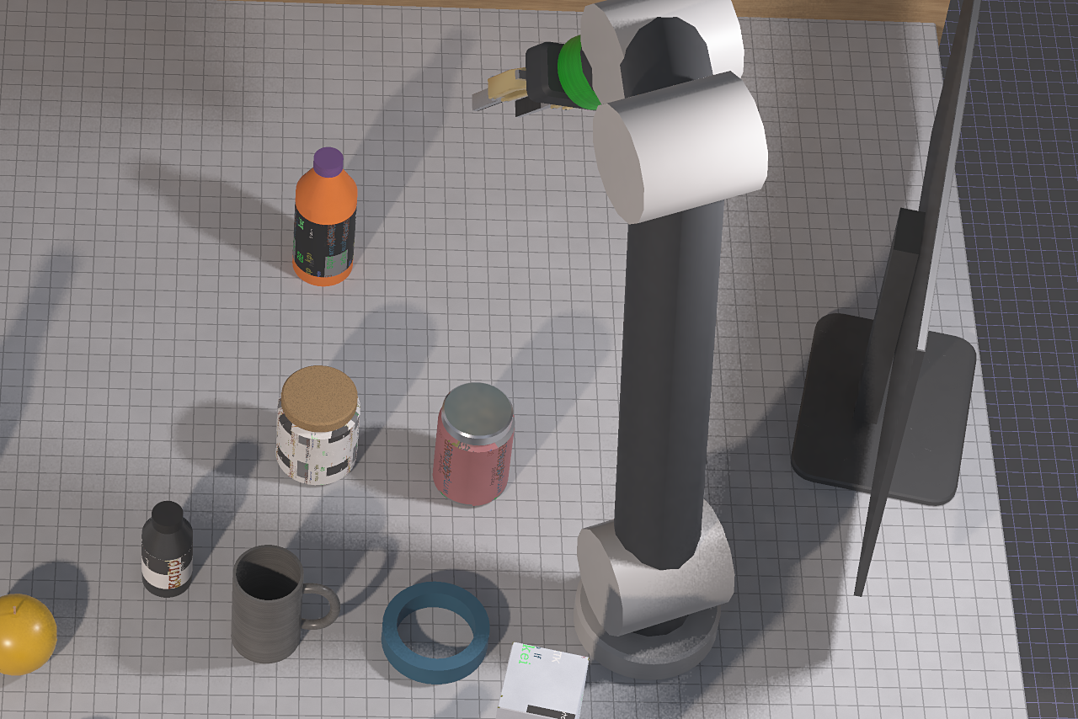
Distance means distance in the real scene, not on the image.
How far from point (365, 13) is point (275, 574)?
2.633ft

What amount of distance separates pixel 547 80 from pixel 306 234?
419 mm

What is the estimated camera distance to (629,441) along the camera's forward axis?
3.482 m

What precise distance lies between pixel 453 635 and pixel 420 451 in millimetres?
223

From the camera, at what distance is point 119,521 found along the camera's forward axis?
12.239 feet

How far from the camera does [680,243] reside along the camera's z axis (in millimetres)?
3294

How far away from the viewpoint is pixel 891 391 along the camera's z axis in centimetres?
369.9

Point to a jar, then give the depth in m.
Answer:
[473,444], 3.695 m

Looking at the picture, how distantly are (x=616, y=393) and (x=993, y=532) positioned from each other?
407mm

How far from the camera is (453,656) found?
11.925 feet

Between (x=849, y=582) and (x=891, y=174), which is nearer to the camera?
(x=849, y=582)

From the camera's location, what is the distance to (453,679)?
3.640m

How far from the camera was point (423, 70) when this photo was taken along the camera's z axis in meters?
4.135

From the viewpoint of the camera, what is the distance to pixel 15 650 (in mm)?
3560

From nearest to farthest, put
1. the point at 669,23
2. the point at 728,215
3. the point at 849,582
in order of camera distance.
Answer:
the point at 669,23
the point at 849,582
the point at 728,215

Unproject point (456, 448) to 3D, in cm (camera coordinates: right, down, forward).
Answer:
(-8.0, 8.6, 370.3)

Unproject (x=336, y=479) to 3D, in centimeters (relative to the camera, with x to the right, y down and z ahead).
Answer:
(-20.1, 11.9, 377.2)
